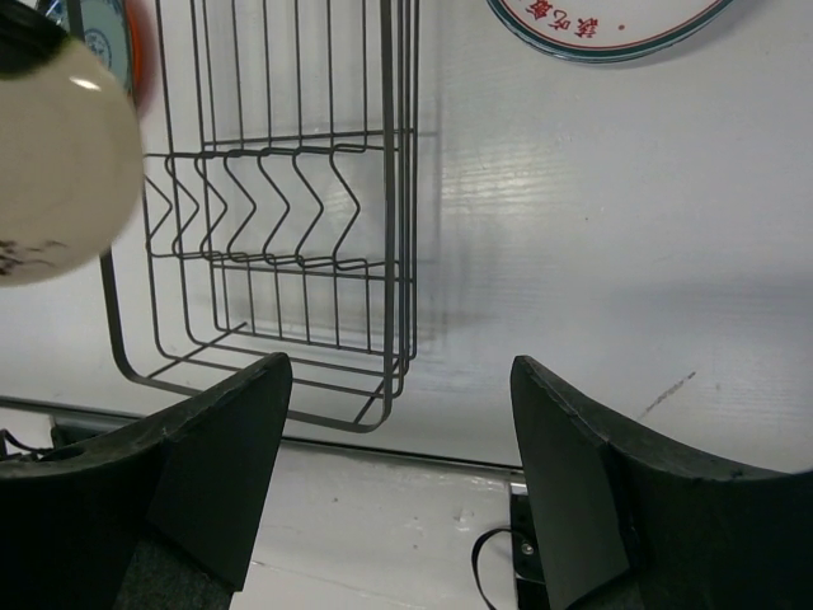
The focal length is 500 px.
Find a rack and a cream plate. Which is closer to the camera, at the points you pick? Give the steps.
Rack: at (281, 203), depth ≈ 43.4 cm
Cream plate: at (71, 170), depth ≈ 29.4 cm
Compare the depths: 29.4 < 43.4
Closer: cream plate
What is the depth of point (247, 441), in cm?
11.2
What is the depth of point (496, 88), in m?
0.345
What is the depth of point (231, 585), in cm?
10.4
